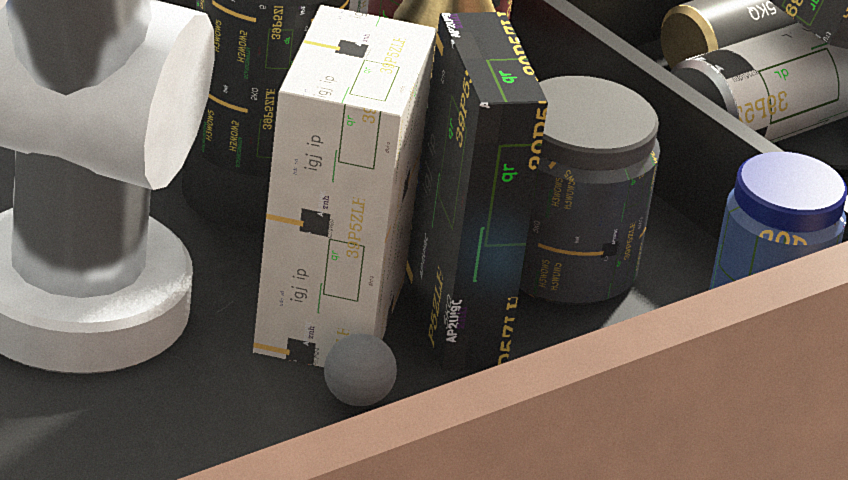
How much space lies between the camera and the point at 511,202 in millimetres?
1690

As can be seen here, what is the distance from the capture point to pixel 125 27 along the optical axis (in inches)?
62.97

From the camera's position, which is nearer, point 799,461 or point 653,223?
point 799,461

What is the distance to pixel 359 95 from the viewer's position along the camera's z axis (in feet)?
5.415

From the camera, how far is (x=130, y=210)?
1.692 m

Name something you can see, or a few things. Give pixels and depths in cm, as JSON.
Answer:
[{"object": "ball", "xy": [360, 369], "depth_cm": 168.8}, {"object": "box", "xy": [475, 189], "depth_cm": 168.0}]

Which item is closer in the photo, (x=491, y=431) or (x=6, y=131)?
(x=491, y=431)

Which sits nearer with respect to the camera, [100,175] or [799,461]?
[799,461]

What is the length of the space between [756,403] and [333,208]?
57.0 cm

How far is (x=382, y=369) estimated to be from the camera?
169.2cm

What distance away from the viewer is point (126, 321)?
1.698m

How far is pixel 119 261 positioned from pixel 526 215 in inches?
8.80

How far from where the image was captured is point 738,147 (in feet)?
6.065

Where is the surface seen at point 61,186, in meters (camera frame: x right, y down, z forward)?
(-0.194, -0.029, 1.668)

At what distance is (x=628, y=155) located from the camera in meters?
1.761

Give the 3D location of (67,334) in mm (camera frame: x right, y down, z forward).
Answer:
(-193, 51, 1689)

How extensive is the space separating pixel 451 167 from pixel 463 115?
4.0 cm

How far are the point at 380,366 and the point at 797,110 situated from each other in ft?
1.235
